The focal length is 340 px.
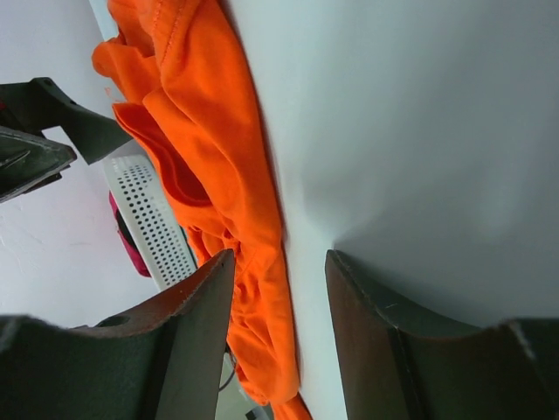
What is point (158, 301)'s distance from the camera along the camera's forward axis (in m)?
0.086

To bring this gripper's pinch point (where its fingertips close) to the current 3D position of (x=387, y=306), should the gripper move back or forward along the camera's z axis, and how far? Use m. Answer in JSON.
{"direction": "back", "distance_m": 0.068}

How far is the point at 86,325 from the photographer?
2.928ft

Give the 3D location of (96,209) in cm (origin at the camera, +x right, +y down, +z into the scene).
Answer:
(-41.2, -0.1, 76.3)

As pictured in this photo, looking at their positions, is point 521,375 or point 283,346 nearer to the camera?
point 521,375

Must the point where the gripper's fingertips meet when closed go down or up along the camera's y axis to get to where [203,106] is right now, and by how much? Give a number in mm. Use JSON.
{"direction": "up", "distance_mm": 66}

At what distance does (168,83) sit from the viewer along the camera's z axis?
162 millimetres

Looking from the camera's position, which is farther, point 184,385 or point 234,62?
point 234,62

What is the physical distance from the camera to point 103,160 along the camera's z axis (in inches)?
26.47

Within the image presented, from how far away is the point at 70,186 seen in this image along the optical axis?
71.1 cm

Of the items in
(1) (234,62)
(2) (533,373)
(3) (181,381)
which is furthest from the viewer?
(1) (234,62)

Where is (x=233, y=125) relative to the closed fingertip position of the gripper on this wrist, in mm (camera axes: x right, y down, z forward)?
(-21, -58, 15)

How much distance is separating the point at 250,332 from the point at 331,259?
230mm

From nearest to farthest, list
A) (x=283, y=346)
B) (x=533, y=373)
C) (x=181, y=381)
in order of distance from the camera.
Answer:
(x=533, y=373), (x=181, y=381), (x=283, y=346)

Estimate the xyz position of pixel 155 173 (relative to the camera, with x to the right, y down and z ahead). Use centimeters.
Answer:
(-23.2, -6.7, 63.3)

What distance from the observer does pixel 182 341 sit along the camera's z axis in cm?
7.2

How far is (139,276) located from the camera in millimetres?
912

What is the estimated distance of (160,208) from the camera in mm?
619

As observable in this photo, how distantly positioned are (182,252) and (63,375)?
666mm

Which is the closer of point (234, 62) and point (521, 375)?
point (521, 375)

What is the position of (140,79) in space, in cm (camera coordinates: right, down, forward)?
(-10.4, -9.7, 25.3)

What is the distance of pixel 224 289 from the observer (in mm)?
119

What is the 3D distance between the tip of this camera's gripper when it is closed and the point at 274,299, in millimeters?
88

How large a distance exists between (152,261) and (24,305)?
0.397 metres

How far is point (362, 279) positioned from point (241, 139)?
9.5 cm

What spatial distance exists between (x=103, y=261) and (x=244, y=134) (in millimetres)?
803

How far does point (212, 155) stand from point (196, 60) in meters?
0.049
